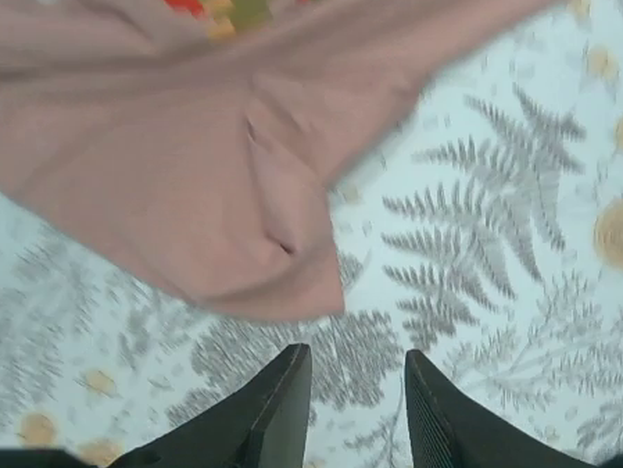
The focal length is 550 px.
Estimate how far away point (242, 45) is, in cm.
27.8
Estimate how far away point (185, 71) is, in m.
0.287
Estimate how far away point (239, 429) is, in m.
0.088
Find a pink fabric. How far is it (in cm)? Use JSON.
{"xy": [185, 154], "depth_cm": 29.3}
